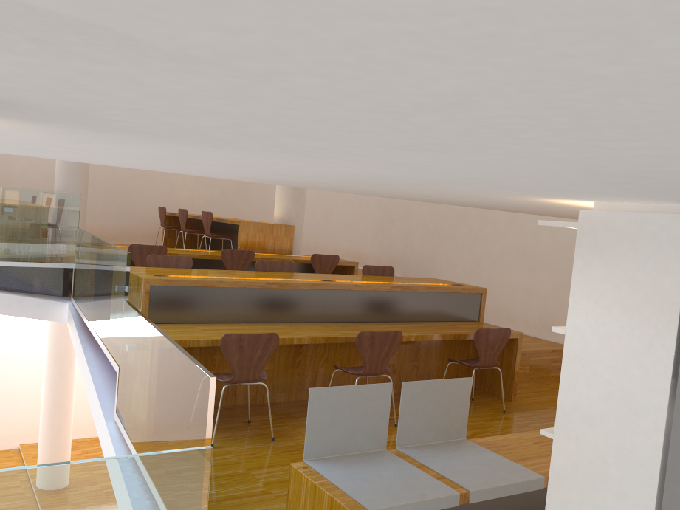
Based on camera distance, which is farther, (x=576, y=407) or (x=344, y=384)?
(x=344, y=384)

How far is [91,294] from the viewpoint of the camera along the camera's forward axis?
5.73 metres

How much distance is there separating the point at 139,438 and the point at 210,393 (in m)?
1.29

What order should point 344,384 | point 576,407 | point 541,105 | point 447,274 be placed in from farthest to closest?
point 447,274
point 344,384
point 576,407
point 541,105

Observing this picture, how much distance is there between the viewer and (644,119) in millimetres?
635

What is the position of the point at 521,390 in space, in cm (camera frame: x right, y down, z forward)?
(169, 126, 611)

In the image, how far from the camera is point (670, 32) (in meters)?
0.37

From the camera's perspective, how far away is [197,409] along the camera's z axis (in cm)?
269

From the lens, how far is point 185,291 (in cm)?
455

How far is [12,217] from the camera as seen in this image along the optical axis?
6.70 metres

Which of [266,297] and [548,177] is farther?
[266,297]

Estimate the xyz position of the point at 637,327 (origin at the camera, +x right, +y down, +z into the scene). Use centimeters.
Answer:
(82, 20, 182)

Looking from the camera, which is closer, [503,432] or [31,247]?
[503,432]

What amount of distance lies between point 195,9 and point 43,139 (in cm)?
122

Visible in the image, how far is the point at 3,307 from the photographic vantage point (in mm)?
6703

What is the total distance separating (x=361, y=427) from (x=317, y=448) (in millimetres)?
242

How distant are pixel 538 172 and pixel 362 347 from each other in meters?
3.29

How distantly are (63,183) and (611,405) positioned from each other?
824cm

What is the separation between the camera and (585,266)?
6.46 feet

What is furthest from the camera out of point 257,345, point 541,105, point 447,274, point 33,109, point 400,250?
point 400,250

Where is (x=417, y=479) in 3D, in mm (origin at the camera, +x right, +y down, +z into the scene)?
(335, 970, 2826)

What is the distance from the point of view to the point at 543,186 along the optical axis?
1564 mm

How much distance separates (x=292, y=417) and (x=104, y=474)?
7.78 ft
